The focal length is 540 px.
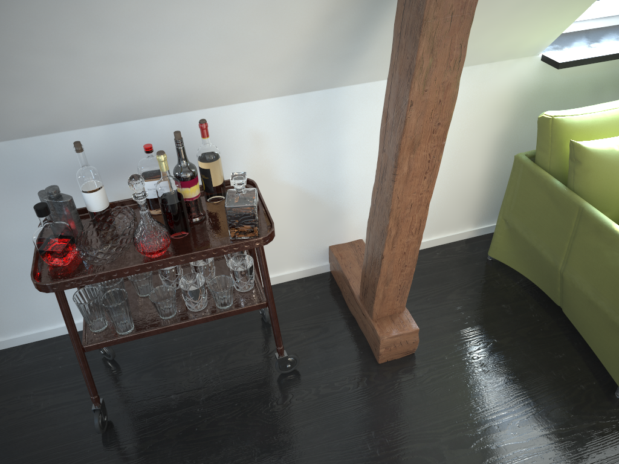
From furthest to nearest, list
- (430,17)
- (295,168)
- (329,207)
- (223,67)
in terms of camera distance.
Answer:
1. (329,207)
2. (295,168)
3. (223,67)
4. (430,17)

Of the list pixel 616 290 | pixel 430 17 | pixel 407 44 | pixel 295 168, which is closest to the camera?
pixel 430 17

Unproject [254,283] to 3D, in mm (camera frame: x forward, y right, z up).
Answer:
(2041, -211, -197)

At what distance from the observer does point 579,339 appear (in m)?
2.28

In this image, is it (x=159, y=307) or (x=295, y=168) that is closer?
(x=159, y=307)

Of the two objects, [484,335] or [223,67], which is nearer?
[223,67]

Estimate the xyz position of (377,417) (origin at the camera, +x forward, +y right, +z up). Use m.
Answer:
(2.02, 0.26, -0.70)

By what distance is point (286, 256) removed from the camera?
8.37 ft

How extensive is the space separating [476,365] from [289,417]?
0.79 m

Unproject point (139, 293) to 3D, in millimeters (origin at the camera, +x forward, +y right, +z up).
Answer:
(1994, -633, -228)

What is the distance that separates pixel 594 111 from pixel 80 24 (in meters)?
1.94

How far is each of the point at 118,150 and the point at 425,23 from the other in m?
1.24

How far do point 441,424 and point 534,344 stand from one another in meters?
0.59

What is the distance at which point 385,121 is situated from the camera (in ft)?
5.36

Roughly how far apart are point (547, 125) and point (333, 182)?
35.7 inches

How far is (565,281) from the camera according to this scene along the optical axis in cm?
221

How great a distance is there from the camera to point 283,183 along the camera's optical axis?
2.31 meters

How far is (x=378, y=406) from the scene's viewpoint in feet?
6.75

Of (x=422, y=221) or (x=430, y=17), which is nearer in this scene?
(x=430, y=17)

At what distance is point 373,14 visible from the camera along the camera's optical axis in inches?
66.1

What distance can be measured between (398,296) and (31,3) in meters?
1.56

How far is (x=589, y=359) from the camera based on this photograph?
7.20 ft

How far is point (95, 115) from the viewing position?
185cm
